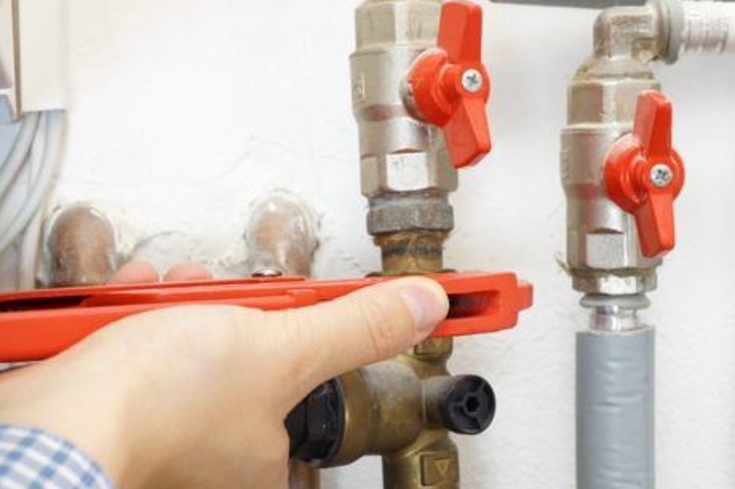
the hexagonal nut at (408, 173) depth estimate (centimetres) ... 57.0
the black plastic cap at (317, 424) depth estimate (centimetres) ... 52.3
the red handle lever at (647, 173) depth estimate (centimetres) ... 55.2
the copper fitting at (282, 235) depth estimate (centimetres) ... 61.1
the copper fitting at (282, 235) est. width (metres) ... 0.028
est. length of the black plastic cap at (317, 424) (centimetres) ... 3.1
